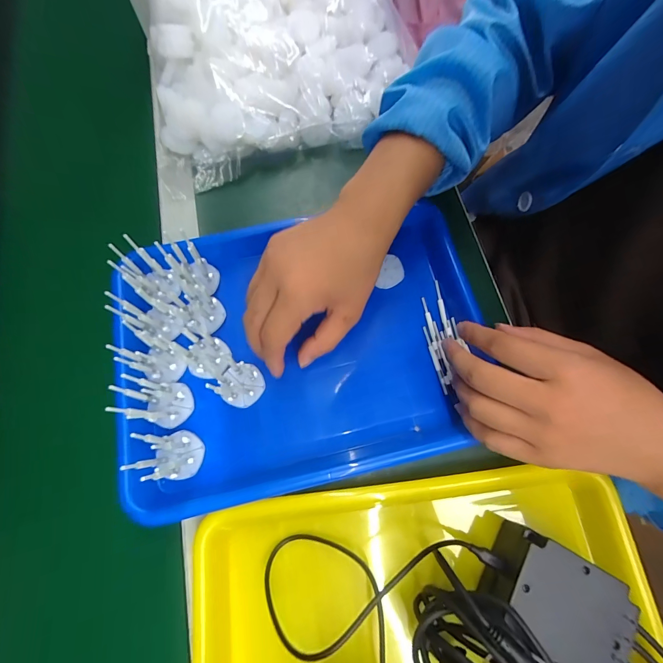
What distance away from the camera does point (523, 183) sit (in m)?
0.349

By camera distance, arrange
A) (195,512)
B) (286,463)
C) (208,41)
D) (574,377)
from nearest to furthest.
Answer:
(574,377)
(195,512)
(286,463)
(208,41)

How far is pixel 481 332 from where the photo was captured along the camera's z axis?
0.879 ft

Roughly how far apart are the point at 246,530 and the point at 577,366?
273 millimetres

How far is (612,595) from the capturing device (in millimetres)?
234

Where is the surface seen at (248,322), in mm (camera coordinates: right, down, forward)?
(-67, -8, 275)

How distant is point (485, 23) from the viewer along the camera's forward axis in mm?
265

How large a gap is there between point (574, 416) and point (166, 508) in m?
0.303

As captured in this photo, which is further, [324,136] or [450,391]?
[324,136]

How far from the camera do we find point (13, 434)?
612 mm

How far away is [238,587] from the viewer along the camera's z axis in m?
0.271

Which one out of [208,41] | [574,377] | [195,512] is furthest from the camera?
[208,41]

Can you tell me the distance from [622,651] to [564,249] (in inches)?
12.19

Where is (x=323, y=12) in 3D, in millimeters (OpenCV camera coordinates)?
(-10, -373, 398)

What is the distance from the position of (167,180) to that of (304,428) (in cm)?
31.2

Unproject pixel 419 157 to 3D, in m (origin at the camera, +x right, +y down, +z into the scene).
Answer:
(0.070, -0.138, 0.270)

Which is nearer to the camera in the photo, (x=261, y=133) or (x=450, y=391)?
(x=450, y=391)

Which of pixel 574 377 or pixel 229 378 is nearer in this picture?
pixel 574 377

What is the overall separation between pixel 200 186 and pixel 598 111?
1.226ft

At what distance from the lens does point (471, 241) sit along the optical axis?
430mm

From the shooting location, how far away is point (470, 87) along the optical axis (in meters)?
0.268

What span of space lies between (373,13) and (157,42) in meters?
0.262

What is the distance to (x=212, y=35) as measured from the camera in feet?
1.176
